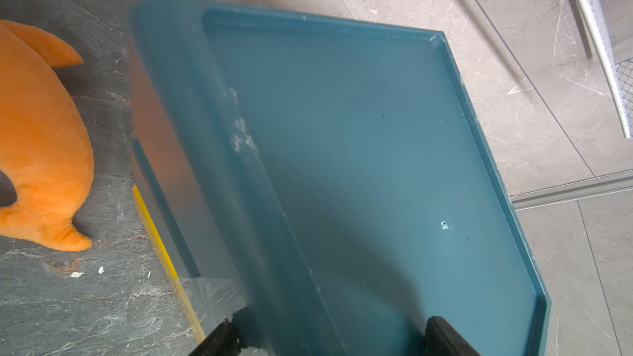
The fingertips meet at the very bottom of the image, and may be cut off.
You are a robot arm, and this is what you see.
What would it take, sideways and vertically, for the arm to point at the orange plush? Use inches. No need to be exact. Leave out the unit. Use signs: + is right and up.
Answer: [-8, 1]
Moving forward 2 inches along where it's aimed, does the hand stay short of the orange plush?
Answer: Yes.
